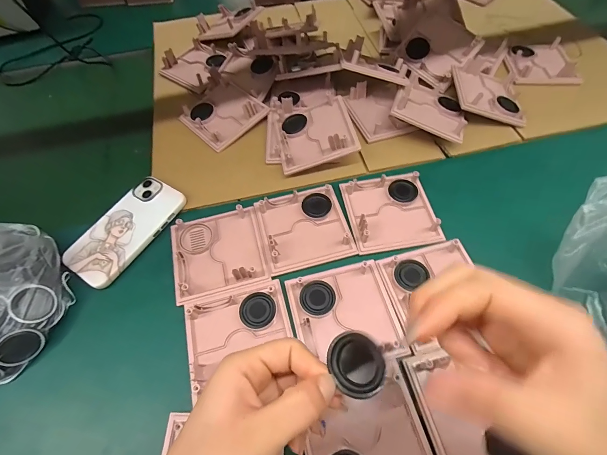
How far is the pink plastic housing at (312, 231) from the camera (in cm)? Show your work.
Opposite edges: (261, 238), (345, 217)
Real span across the line of sight ≈ 10.7 cm
Apparent span = √((345 - 261)² + (238 - 217)²) = 87 px
Focal length ≈ 310 px
Depth = focal length × real span / apparent span = 310 × 10.7 / 87 = 38.1 cm
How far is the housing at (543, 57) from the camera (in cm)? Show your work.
Opposite edges: (505, 63), (576, 63)
Real span across the line of sight ≈ 12.2 cm
Apparent span = 576 - 505 = 71 px
Depth = focal length × real span / apparent span = 310 × 12.2 / 71 = 53.3 cm
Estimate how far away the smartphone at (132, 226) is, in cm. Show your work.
Opposite edges: (169, 185), (78, 276)
Real span across the line of sight ≈ 16.2 cm
Apparent span = √((169 - 78)² + (276 - 185)²) = 129 px
Depth = focal length × real span / apparent span = 310 × 16.2 / 129 = 38.9 cm
